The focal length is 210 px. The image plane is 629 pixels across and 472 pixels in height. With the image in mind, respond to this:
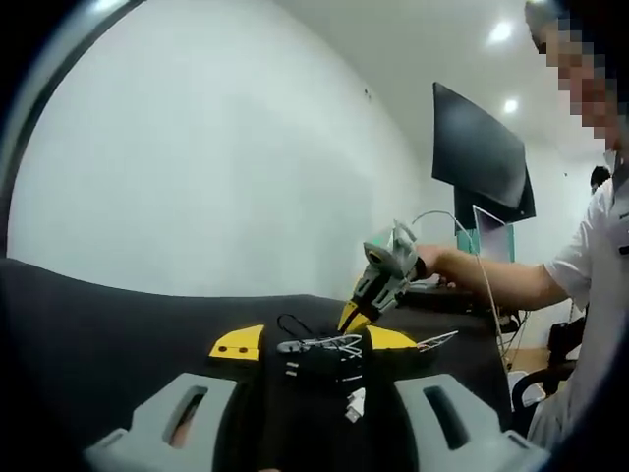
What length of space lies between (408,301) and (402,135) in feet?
5.686

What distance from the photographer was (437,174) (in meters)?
0.540

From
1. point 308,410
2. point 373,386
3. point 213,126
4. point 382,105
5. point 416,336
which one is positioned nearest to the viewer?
point 373,386

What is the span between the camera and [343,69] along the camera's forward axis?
116.8 cm

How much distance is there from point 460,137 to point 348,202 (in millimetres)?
668

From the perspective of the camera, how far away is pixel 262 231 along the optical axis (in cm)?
69.8

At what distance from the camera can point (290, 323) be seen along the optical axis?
40.9 cm

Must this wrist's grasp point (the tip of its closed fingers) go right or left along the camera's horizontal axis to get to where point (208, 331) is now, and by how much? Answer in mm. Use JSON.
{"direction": "left", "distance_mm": 175}

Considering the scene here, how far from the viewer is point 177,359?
16.2 cm

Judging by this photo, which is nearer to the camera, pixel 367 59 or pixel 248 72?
pixel 248 72

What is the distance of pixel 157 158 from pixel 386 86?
192.4 centimetres

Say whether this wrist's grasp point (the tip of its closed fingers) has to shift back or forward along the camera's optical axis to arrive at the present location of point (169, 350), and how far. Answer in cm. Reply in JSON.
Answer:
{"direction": "forward", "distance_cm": 4.9}

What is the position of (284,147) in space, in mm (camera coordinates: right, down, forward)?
(-139, -350, 773)

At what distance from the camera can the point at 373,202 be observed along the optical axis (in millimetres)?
1301

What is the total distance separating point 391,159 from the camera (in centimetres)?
160.8

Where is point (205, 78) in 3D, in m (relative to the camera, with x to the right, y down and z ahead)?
(-0.396, -0.551, 0.489)

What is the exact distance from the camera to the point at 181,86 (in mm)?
428

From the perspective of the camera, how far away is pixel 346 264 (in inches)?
41.34

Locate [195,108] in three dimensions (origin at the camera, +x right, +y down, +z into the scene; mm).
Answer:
(-396, -405, 485)

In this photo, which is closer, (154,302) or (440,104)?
(154,302)

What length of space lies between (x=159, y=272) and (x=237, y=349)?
0.528m

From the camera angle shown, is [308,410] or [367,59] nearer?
[308,410]

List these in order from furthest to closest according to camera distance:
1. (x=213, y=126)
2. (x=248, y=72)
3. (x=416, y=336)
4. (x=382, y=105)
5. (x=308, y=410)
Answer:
(x=382, y=105) → (x=248, y=72) → (x=213, y=126) → (x=416, y=336) → (x=308, y=410)

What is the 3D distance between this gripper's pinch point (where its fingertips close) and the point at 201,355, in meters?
0.181

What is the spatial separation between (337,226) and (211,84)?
837 millimetres

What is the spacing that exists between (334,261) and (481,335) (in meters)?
0.747

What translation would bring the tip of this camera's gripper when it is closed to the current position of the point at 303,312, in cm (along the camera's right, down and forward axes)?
(-4.0, 15.2, 40.0)
